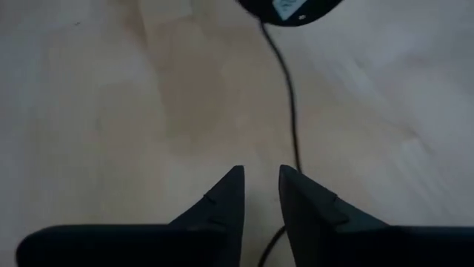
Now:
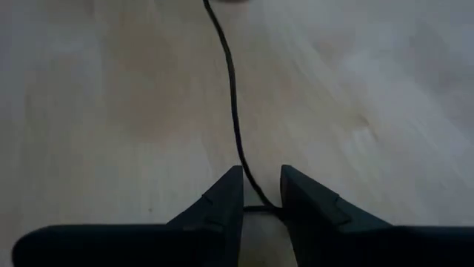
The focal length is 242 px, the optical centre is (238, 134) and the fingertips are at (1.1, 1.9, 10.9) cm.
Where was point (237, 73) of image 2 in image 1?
[297, 92]
